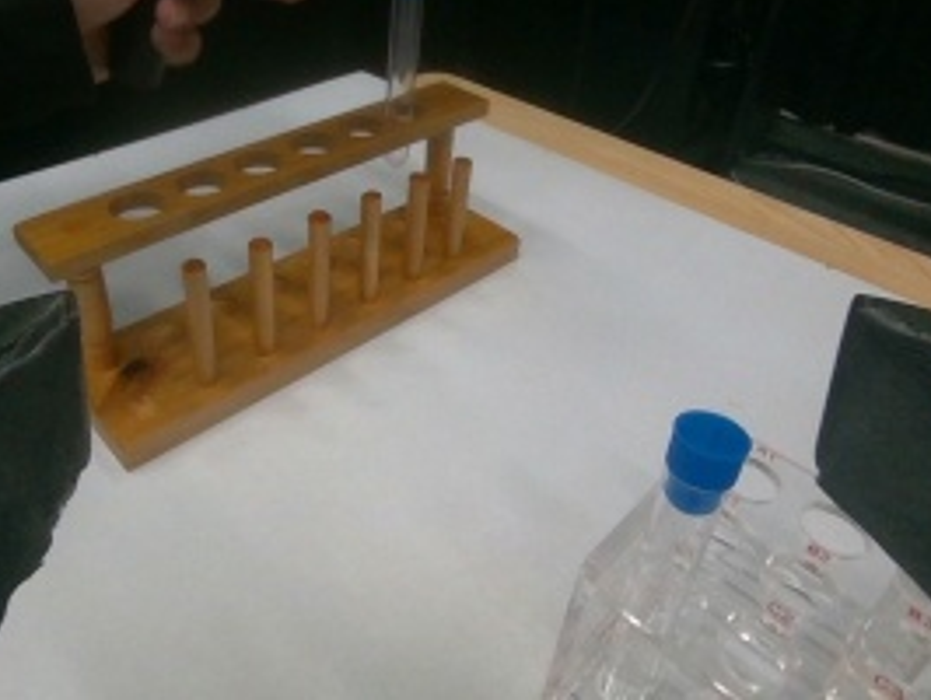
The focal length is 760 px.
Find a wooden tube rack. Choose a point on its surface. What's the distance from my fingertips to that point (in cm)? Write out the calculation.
Where the fingertips would meet: at (433, 323), depth ≈ 11.2 cm
Wooden tube rack: at (197, 358), depth ≈ 31.5 cm
Ahead = object depth − fingertip depth = 31.5 − 11.2 = 20.3 cm
Right of the fingertips ≈ -8.1 cm
Down from the fingertips ≈ 2.7 cm
Total distance = √(ahead² + right² + down²) = √(20.3² + (-8.1)² + 2.7²) = 22.0 cm
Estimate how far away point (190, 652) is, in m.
0.243
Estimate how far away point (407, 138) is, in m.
0.373
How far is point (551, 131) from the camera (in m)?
0.625
